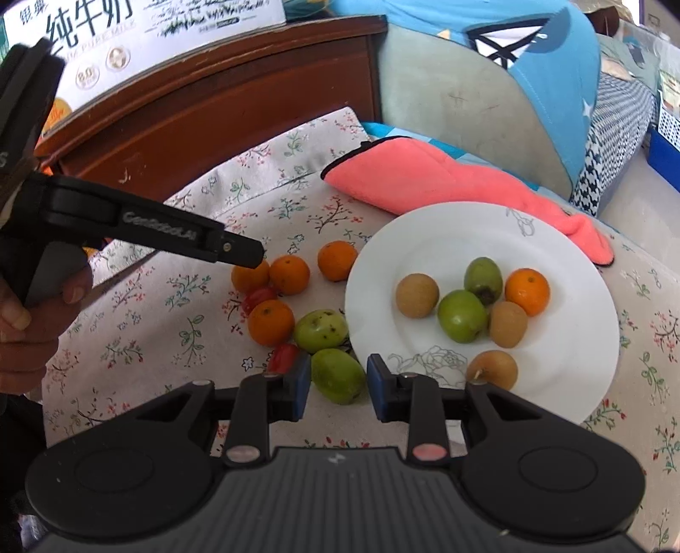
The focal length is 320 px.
Question: What width must the gripper clear to close on the green fruit? I need it in m.
Answer: I'd put it at 0.035 metres.

Question: Which is further off, the white plate or the coral towel?
Answer: The more distant is the coral towel.

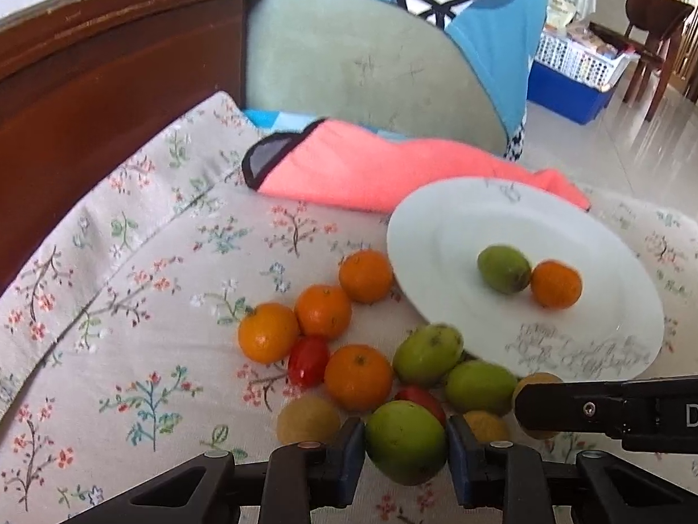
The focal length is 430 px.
Question: What width must the gripper clear to close on the round green fruit? I need it in m.
Answer: I'd put it at 0.030 metres.

